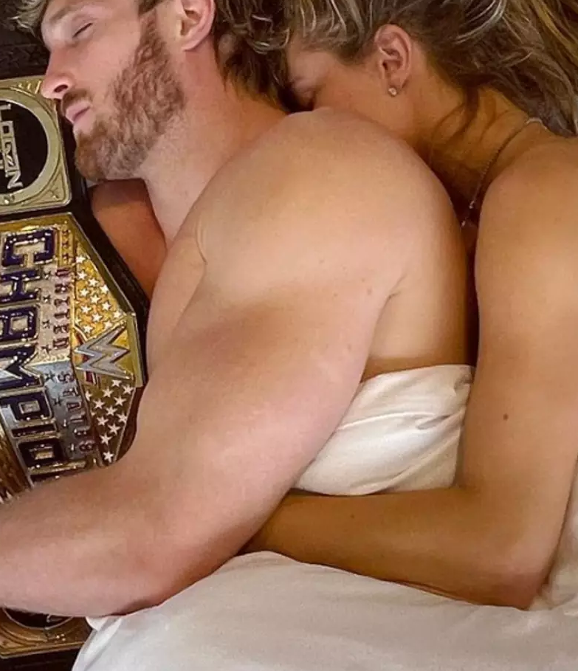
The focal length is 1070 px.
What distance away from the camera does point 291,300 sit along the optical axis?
0.90m

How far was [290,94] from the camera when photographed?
4.04 ft

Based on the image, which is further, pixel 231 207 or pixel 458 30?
pixel 458 30

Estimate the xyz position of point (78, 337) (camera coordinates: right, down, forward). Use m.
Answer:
(-0.22, 0.00, 1.12)

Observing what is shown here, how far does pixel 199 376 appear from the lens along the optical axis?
895 mm

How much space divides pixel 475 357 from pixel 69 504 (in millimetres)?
406

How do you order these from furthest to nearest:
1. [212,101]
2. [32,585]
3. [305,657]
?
1. [212,101]
2. [32,585]
3. [305,657]

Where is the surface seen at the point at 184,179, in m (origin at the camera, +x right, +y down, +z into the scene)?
(-0.11, -0.17, 1.14)

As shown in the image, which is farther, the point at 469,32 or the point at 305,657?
the point at 469,32

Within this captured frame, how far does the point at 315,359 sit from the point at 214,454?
0.11m

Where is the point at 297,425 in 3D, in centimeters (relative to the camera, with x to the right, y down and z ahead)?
(1, 7, 89)

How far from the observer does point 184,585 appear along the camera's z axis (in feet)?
3.00

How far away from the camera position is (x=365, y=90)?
3.80ft

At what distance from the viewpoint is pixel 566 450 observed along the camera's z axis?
2.96 ft

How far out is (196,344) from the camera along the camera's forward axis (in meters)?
0.92

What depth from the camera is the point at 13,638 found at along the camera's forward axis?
40.7 inches

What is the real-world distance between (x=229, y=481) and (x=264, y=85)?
513mm

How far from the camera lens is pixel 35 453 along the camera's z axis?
1.13m

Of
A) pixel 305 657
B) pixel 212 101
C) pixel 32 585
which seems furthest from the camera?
pixel 212 101

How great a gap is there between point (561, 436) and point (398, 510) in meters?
0.15

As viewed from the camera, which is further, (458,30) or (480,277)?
(458,30)

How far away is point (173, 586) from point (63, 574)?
96 mm

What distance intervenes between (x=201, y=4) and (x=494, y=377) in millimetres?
532
